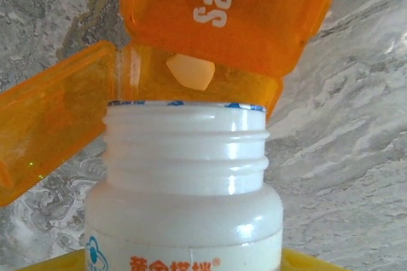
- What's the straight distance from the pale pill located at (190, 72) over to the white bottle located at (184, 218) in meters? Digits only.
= 0.034
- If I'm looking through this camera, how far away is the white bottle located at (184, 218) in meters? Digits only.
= 0.061
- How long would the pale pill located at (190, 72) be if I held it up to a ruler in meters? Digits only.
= 0.010
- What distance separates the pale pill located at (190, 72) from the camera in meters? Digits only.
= 0.076
